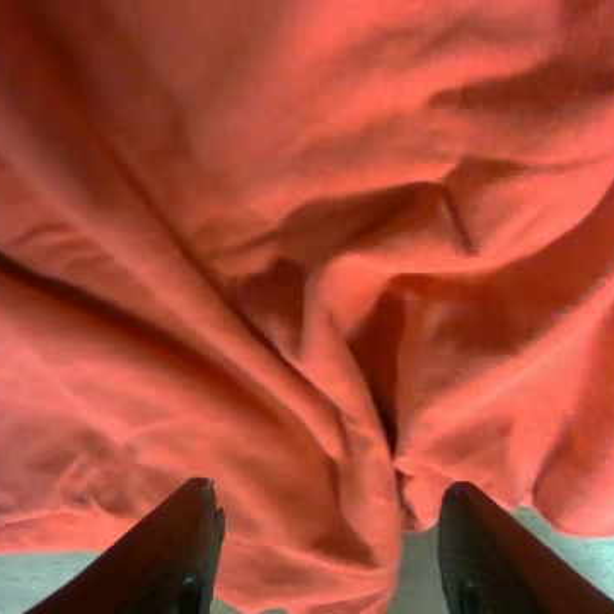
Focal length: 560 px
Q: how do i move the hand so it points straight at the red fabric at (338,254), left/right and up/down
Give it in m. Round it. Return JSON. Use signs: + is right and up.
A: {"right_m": 0.00, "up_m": 0.02}
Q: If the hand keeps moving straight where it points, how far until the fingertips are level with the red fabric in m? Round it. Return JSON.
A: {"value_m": 0.08}
